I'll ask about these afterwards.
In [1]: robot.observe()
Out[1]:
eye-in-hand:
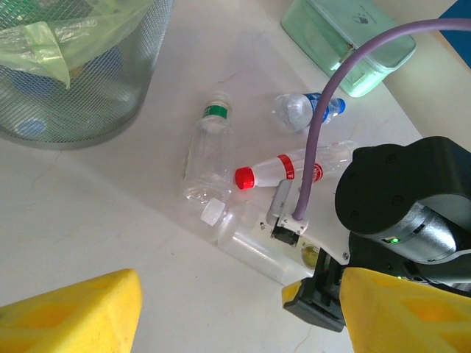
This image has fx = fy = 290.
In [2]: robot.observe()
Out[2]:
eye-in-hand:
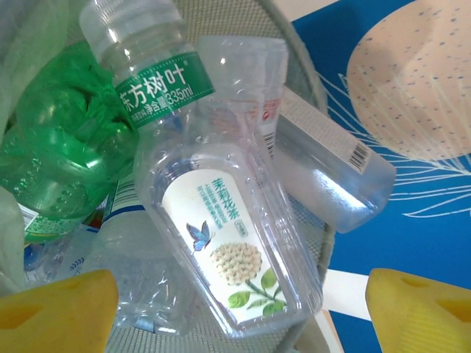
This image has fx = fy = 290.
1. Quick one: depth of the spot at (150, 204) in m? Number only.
0.118
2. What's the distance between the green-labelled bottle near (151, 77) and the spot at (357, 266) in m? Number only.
0.487
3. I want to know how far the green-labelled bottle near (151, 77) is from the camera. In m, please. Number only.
0.112
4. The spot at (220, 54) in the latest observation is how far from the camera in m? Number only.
0.150
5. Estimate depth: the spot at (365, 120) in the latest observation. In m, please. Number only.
0.353
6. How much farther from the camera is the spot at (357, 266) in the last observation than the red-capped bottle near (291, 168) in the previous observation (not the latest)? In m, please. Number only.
0.085
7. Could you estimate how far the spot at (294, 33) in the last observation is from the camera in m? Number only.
0.234
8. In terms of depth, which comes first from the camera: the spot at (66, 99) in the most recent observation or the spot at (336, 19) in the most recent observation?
spot at (66, 99) in the most recent observation
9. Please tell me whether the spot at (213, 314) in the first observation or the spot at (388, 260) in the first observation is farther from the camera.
spot at (213, 314) in the first observation
